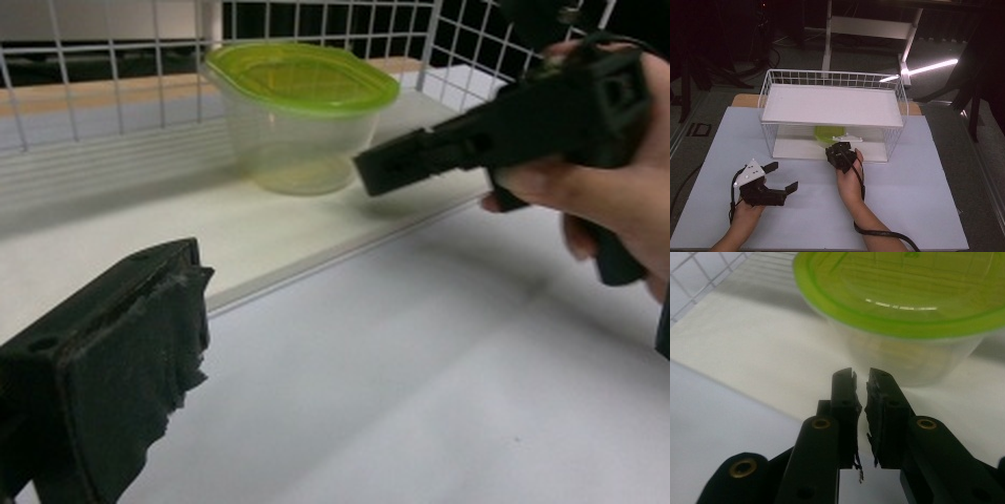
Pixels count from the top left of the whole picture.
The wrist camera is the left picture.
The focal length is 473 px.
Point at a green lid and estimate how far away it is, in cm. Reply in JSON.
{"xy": [300, 105], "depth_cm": 23.3}
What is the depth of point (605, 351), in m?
0.248
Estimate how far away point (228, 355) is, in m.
0.200
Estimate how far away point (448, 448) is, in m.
0.185
